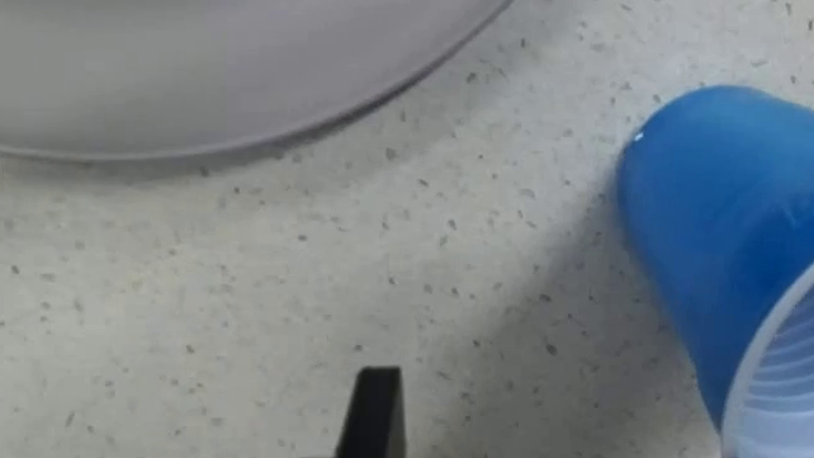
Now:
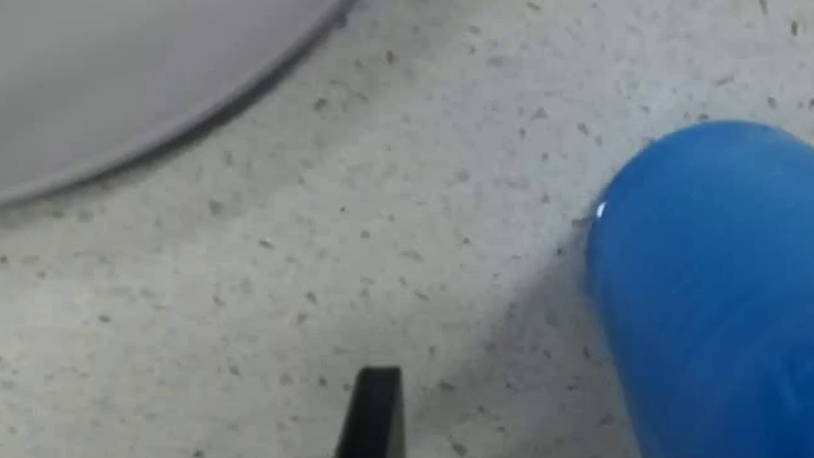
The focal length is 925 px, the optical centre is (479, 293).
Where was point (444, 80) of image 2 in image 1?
[559, 61]
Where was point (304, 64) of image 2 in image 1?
[463, 47]
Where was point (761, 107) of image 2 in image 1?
[785, 83]
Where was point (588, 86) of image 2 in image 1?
[662, 67]
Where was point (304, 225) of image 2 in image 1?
[452, 168]
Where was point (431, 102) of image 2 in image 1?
[549, 76]
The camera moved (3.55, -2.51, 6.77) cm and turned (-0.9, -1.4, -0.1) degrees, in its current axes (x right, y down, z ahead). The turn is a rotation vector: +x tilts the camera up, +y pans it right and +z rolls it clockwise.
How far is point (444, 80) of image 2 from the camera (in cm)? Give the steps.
Match in image 1: (559, 61)
Lens distortion: small
Corrected for the turn = (559, 61) rotated by (0.9, 1.4, 0.1) degrees = (583, 45)
Parallax in x = 583 - 444 = 139 px
Pixels from centre = 583 - 479 = 104 px
Depth = (focal length * move right - pixels from centre * move ahead) / parallax = (925 * 3.55 - 104 * 6.77) / 139 = (3283.75 - 704.08) / 139 = 2579.67 / 139 = 18.6 cm
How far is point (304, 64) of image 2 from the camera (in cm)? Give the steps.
Match in image 1: (463, 47)
Lens distortion: small
Corrected for the turn = (463, 47) rotated by (0.9, 1.4, 0.1) degrees = (486, 31)
Parallax in x = 486 - 304 = 182 px
Pixels from centre = 486 - 479 = 7 px
Depth = (focal length * move right - pixels from centre * move ahead) / parallax = (925 * 3.55 - 7 * 6.77) / 182 = (3283.75 - 47.39) / 182 = 3236.36 / 182 = 17.8 cm
